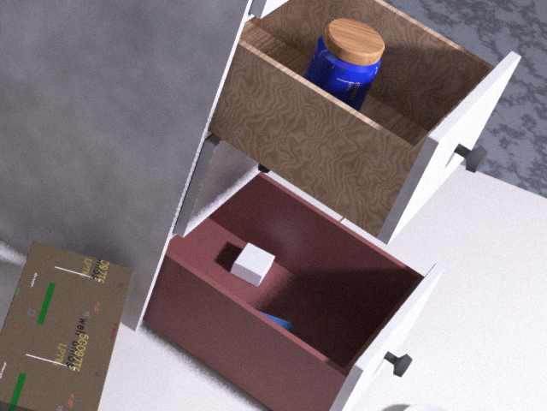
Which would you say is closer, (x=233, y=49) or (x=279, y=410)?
(x=233, y=49)

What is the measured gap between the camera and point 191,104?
1.152 meters

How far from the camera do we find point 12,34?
123.0 centimetres

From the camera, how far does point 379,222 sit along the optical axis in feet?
3.679

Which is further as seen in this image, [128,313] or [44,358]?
[128,313]

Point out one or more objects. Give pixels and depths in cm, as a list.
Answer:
- jar (346,61): 115.5 cm

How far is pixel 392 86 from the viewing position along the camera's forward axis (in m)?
1.283

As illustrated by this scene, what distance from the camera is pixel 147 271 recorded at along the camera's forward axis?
1.291m

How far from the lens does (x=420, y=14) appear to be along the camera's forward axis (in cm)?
399.1

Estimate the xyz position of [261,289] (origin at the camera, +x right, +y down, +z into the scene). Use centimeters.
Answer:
(-1.4, 10.1, 144.1)

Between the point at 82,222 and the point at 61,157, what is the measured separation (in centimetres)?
7.8

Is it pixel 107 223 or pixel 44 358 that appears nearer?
pixel 44 358

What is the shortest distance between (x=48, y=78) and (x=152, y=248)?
0.208 meters

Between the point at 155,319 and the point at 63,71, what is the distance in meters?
0.302

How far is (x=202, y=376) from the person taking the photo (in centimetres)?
132.8

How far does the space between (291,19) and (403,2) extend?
277.9 centimetres

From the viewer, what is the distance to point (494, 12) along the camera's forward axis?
416.3 centimetres

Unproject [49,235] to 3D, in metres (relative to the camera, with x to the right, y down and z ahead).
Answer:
(-0.252, 0.033, 1.344)
